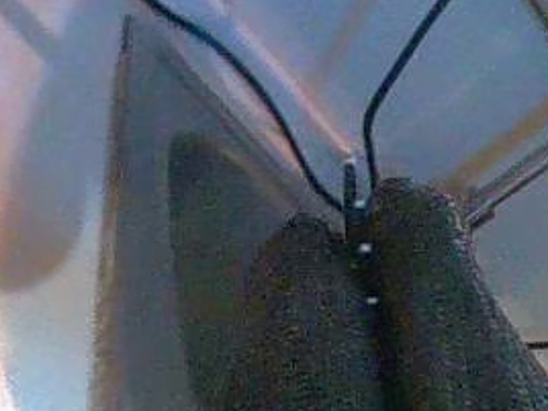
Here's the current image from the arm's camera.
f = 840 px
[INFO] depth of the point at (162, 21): 45.8 cm
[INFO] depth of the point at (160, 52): 41.4 cm
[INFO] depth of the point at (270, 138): 52.4 cm
